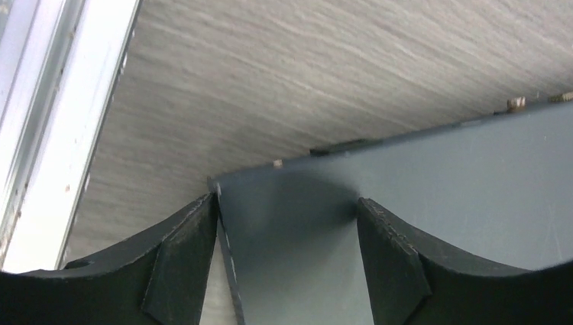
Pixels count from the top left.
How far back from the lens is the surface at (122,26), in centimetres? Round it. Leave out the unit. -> 15
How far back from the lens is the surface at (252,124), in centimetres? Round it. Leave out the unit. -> 18
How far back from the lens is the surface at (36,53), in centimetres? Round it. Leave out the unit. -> 14
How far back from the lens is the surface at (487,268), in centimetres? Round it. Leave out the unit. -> 7
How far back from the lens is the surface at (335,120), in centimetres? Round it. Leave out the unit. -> 19
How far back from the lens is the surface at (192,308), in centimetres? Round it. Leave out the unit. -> 11
